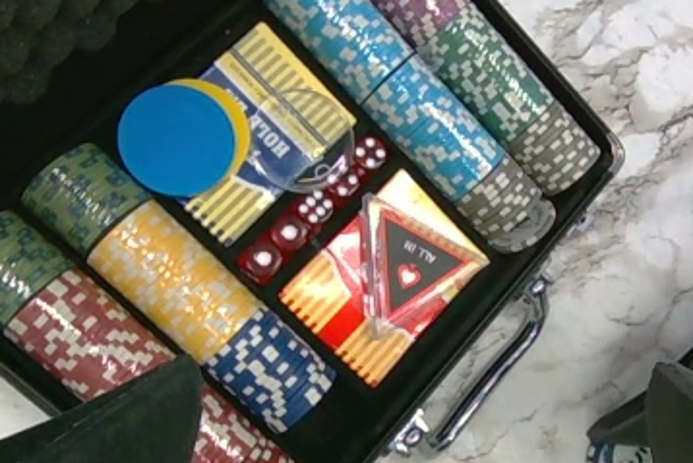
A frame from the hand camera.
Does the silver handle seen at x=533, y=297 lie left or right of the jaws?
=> right
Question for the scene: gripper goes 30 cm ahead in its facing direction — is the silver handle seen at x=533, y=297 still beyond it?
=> no
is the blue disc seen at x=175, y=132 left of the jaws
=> yes
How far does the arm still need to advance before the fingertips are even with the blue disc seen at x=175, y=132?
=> 18.7 cm
